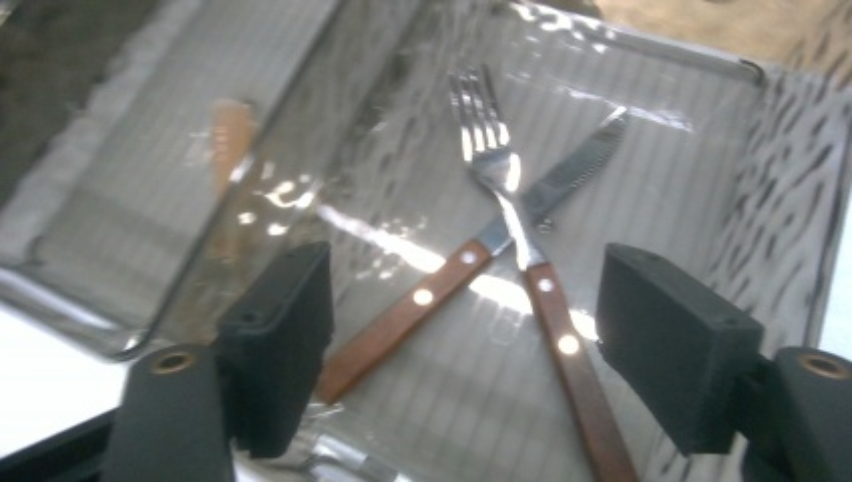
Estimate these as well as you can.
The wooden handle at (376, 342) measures 15mm across.
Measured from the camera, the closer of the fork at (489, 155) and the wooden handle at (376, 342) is the wooden handle.
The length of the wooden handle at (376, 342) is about 100mm.
